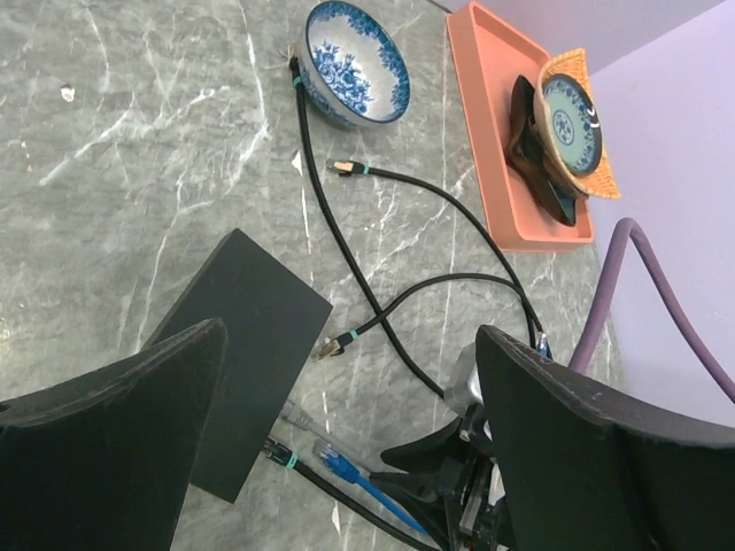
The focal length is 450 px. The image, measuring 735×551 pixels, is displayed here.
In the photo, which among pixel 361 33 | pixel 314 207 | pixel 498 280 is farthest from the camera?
pixel 498 280

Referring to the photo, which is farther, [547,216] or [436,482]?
[547,216]

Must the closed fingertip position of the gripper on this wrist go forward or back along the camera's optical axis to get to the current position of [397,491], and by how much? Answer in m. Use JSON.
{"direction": "forward", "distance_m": 0.161}

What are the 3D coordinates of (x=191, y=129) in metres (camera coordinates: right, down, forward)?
(-0.135, -0.116, 0.346)

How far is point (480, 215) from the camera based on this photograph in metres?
0.57

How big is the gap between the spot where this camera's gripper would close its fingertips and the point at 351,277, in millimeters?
266

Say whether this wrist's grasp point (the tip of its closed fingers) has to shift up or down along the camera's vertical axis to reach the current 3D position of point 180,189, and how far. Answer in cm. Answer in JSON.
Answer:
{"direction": "up", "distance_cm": 8.3}

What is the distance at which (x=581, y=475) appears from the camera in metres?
0.07

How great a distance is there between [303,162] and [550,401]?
14.13 inches

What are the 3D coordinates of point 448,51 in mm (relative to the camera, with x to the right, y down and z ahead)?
(113, -311, 610)

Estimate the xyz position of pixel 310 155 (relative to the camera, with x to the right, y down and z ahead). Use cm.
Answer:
(-5.0, -11.2, 40.8)

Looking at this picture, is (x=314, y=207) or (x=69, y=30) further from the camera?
(x=314, y=207)

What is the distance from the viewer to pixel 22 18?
0.949 feet

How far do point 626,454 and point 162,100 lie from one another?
37.0 centimetres

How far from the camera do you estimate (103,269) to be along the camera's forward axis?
0.940 ft

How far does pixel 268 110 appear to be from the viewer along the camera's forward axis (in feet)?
1.30

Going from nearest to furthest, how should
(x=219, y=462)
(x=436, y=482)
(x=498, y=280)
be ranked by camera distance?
(x=436, y=482) < (x=219, y=462) < (x=498, y=280)

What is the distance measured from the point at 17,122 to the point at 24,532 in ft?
0.97

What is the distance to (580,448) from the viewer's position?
0.08 meters

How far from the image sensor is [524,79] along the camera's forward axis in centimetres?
60.1

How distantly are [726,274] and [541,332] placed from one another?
341mm

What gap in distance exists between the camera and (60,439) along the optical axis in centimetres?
7.1

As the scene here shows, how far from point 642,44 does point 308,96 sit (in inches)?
26.00

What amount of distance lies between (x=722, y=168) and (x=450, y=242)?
1.622ft

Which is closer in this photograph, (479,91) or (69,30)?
(69,30)

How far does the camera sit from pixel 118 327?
285 millimetres

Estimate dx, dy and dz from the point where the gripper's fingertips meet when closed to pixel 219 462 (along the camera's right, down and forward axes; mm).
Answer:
(-86, 98, 133)
